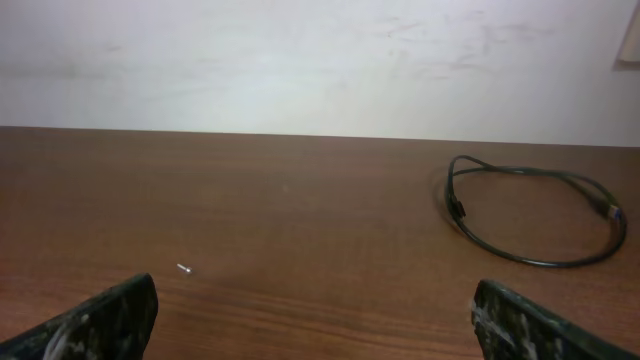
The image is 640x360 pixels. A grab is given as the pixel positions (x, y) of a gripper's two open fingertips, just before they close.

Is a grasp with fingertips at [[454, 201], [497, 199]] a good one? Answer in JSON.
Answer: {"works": false, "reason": "finger_hits_object"}

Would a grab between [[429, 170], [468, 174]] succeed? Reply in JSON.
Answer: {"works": false, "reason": "misses"}

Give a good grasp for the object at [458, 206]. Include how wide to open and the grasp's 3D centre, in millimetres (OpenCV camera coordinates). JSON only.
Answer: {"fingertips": [[436, 193], [461, 195]], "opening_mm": 31, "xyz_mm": [176, 22, 435]}

